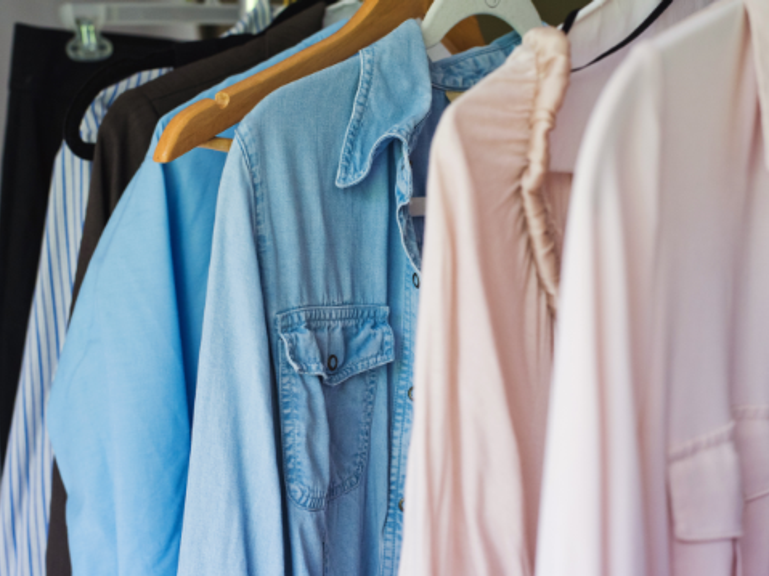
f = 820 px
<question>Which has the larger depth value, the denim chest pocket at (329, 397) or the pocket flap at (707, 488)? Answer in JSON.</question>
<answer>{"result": "denim chest pocket"}</answer>
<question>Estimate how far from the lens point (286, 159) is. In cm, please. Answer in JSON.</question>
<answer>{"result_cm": 54.2}</answer>
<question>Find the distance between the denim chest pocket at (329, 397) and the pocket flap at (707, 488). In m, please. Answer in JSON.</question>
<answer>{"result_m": 0.265}</answer>
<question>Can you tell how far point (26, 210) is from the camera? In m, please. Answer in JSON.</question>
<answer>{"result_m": 0.839}</answer>
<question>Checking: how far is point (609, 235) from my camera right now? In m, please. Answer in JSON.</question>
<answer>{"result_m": 0.369}</answer>
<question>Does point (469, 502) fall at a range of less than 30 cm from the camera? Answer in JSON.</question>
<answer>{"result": false}</answer>
